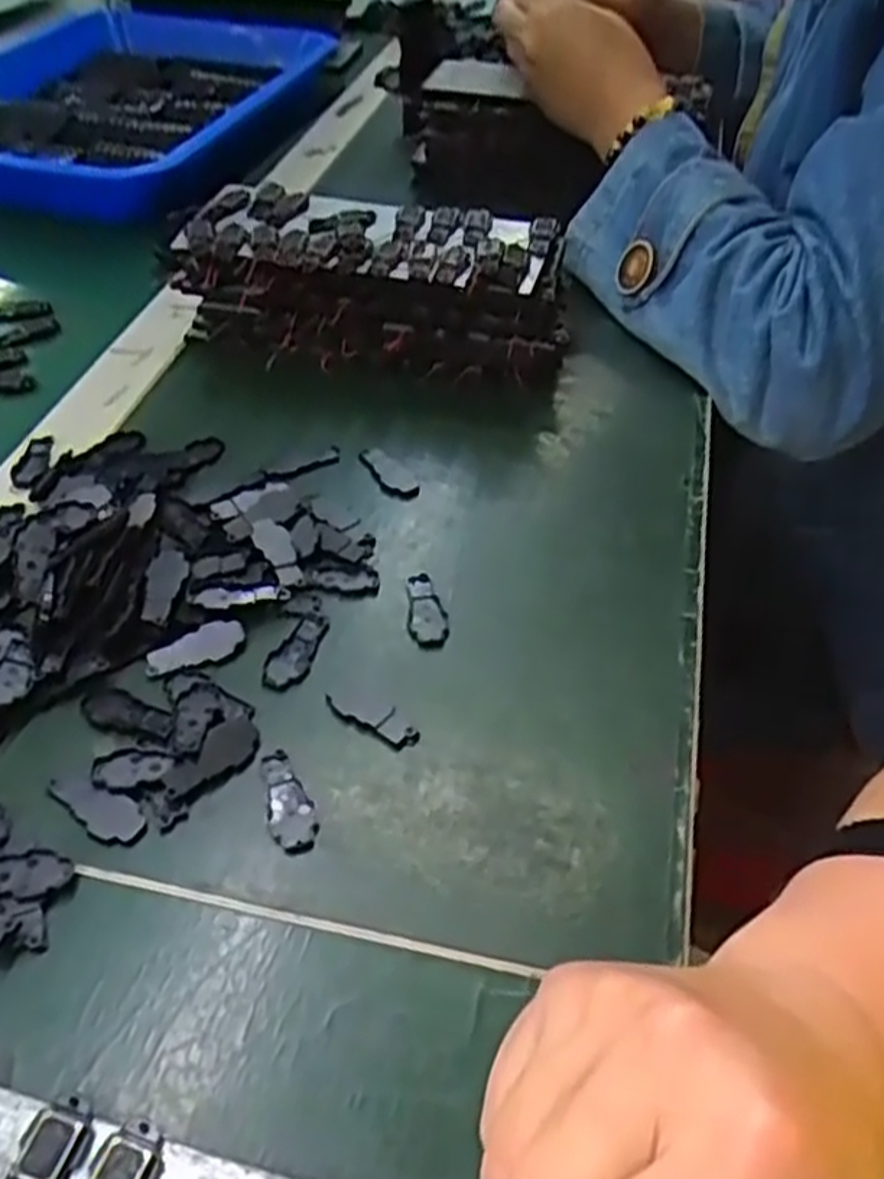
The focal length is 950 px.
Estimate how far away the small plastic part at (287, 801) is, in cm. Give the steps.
Edge pixels: (277, 749), (299, 852)
Physical size ~ 3.7 cm
Size in the image = sqrt((299 - 277)**2 + (852 - 749)**2) = 105 px
Distance = focal length * physical size / size in the image = 950 * 3.7 / 105 = 33.5 cm
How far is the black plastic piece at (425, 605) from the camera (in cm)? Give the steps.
Edge pixels: (425, 573), (427, 648)
Physical size ~ 3.1 cm
Size in the image = sqrt((427 - 425)**2 + (648 - 573)**2) = 75 px
Distance = focal length * physical size / size in the image = 950 * 3.1 / 75 = 39.3 cm
